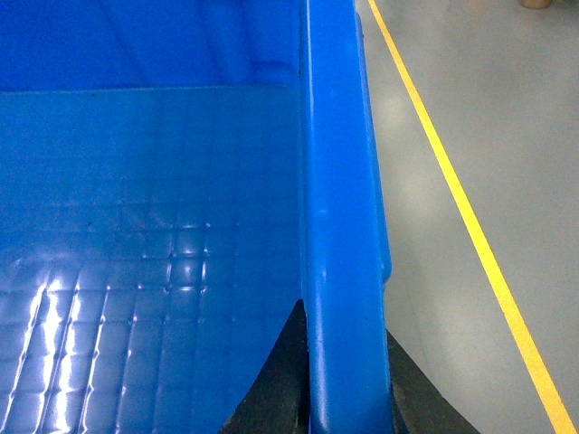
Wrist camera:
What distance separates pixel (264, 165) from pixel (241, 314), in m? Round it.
around 0.11 m

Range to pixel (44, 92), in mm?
around 305 mm

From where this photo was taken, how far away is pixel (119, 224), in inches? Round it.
around 10 in

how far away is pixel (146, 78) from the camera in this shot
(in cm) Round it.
around 29 cm

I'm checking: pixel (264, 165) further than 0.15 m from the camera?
yes

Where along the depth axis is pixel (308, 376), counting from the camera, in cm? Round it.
around 7 cm

